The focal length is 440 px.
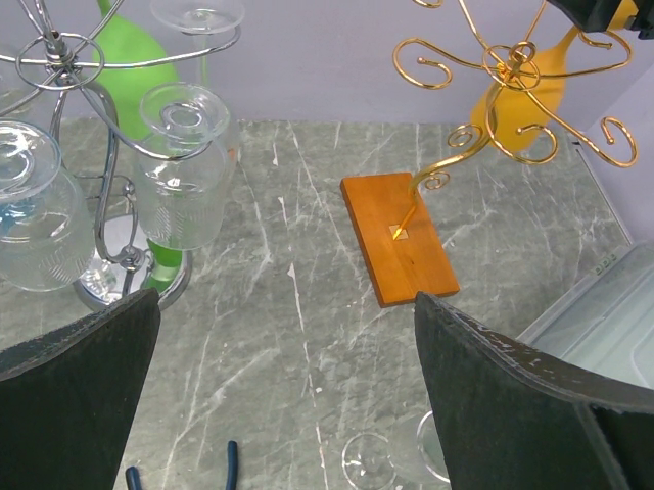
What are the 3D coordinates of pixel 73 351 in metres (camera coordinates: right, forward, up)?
(-0.054, 0.091, -0.023)

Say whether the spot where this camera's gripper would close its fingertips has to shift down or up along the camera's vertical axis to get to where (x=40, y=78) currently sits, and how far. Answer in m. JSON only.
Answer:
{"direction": "up", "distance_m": 0.131}

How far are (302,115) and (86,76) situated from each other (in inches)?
19.03

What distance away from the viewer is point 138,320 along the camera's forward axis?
0.128m

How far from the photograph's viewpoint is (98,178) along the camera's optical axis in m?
0.616

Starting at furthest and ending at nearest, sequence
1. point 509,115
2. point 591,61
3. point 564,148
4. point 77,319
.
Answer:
point 564,148 > point 591,61 > point 77,319 > point 509,115

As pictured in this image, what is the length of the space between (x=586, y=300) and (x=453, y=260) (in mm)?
199

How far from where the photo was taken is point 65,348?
89mm

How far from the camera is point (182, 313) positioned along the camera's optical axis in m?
0.551

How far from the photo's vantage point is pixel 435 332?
0.126 meters

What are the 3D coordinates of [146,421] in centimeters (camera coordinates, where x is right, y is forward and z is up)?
(-20.3, 48.3, -19.9)

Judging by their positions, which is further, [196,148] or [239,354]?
[239,354]

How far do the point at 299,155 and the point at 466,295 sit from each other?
33.9 cm

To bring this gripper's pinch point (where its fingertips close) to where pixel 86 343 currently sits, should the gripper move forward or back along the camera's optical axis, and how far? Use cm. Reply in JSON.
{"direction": "back", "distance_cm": 5.2}

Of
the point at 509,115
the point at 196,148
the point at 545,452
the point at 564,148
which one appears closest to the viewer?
the point at 545,452

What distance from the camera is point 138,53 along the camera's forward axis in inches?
15.51

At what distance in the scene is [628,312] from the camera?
1.459ft

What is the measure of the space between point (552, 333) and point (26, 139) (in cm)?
51.8

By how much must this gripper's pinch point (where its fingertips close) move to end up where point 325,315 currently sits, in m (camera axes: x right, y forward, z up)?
(0.011, 0.447, -0.077)

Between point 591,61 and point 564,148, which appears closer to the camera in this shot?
point 591,61

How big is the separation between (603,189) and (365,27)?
551 mm

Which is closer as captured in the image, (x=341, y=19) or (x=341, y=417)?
(x=341, y=417)

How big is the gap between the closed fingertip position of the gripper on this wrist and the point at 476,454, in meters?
0.075

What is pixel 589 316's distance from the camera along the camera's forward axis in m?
0.467

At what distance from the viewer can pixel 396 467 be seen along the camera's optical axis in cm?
52.2

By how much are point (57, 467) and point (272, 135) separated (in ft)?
2.249

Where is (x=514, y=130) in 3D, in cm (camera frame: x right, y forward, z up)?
(19.5, 47.1, 12.0)
